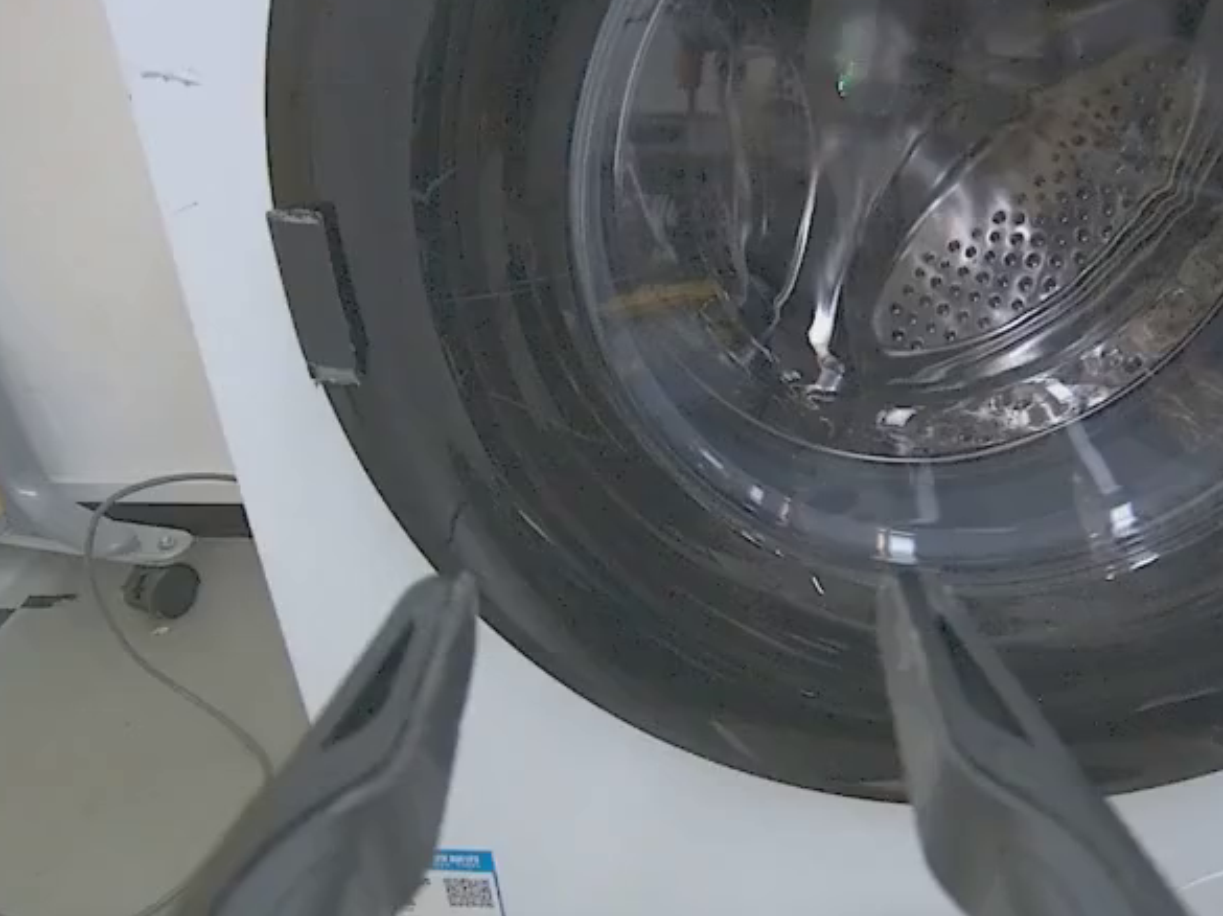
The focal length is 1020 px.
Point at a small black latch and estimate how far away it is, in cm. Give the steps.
Position in the image: (304, 226)
Edges: (297, 208), (343, 384)
Apparent size = √((343 - 297)² + (384 - 208)²) = 182 px
True size ≈ 6.0 cm
Depth = focal length × true size / apparent size = 1020 × 6.0 / 182 = 33.6 cm
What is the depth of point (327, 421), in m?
0.406
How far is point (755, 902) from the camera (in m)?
0.563
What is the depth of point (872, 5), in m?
0.362
